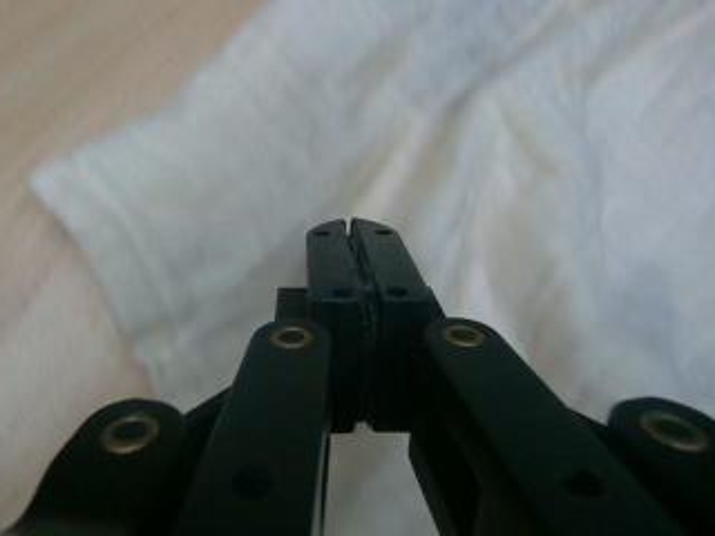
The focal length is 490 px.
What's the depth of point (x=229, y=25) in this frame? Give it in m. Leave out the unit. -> 0.141
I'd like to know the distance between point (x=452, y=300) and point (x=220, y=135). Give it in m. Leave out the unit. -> 0.076
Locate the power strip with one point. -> Power strip not found
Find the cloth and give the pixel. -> (x=510, y=168)
